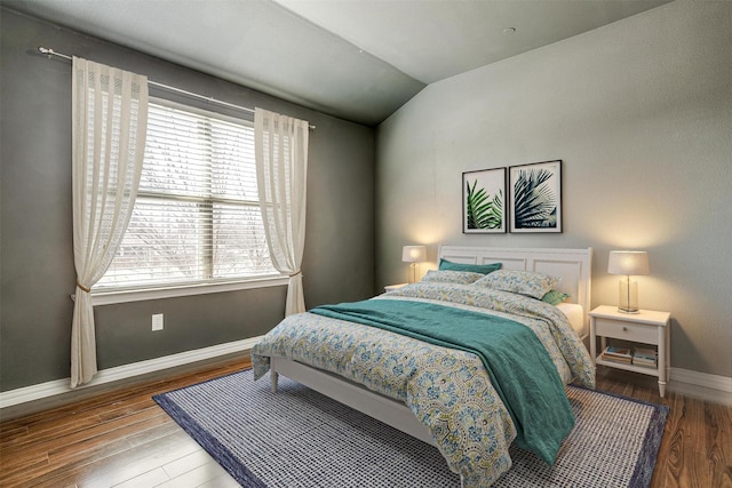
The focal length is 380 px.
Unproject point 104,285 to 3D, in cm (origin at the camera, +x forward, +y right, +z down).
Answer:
(288, -201, 32)

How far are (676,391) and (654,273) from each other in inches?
34.8

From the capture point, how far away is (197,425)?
7.63 feet

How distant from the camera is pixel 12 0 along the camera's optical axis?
94.6 inches

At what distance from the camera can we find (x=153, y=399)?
2.71 m

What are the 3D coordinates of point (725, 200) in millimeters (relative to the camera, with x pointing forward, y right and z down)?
(2658, 2543, -307)

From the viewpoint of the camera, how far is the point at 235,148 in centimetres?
366

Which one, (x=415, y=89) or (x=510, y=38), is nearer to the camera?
(x=510, y=38)

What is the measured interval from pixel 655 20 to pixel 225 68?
11.5ft

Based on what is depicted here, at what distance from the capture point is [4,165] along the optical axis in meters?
2.43

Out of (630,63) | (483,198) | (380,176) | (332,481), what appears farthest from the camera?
(380,176)

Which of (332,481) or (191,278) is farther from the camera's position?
(191,278)

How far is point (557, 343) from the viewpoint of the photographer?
2500 mm

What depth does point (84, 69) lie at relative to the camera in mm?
2688

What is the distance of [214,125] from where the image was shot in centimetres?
350

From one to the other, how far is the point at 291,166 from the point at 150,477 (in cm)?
290

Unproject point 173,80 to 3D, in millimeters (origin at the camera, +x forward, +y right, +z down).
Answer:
(3193, -1637, -1389)

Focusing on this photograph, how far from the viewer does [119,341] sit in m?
2.93

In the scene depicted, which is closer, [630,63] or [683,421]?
[683,421]

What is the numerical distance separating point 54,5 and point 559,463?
409 cm

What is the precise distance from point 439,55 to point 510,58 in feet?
2.29

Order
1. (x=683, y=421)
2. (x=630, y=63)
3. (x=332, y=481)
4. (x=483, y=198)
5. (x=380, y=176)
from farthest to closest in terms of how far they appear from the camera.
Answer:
(x=380, y=176) > (x=483, y=198) > (x=630, y=63) > (x=683, y=421) > (x=332, y=481)

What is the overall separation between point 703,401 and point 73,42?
203 inches
